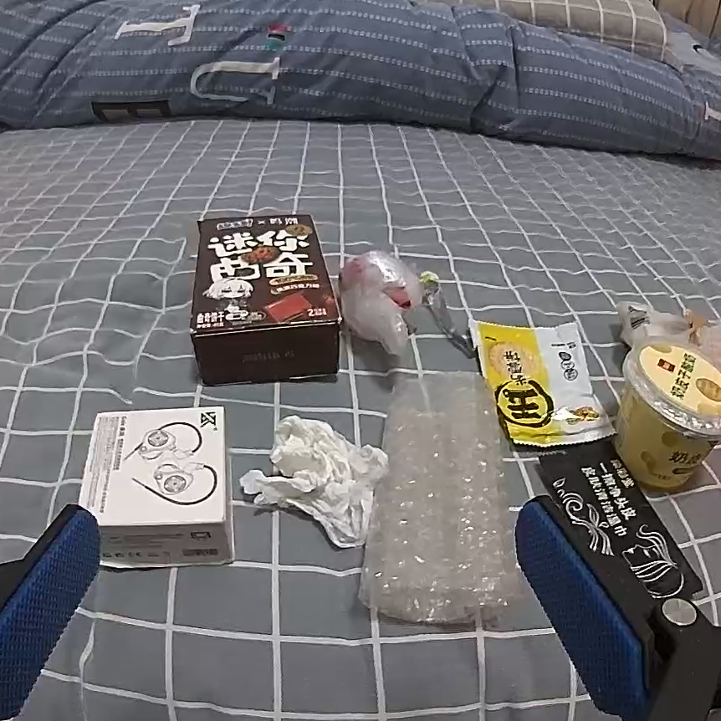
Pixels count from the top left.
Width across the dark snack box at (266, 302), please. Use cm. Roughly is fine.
9 centimeters.
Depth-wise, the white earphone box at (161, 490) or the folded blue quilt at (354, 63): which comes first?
The white earphone box.
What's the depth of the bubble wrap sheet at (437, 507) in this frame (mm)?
229 millimeters.
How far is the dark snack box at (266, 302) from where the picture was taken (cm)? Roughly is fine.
31 centimeters.
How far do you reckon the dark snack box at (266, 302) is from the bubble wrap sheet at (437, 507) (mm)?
160 millimeters.
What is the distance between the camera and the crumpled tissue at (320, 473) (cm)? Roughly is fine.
26 centimeters.
